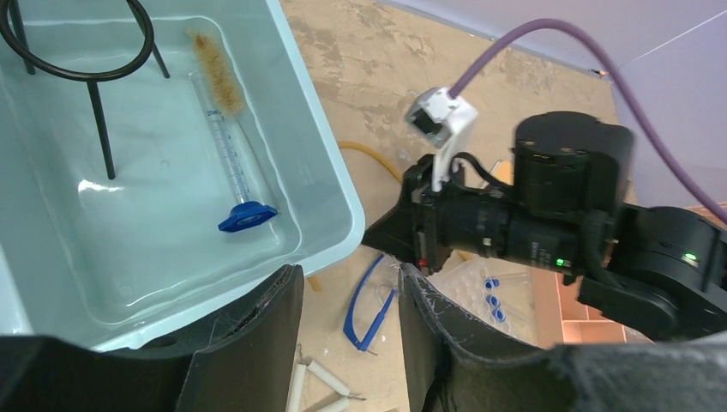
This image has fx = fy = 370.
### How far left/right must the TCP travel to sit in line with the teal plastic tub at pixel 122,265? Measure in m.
left: 0.209 metres

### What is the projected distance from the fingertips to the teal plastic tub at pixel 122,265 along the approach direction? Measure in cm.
about 9.8 centimetres

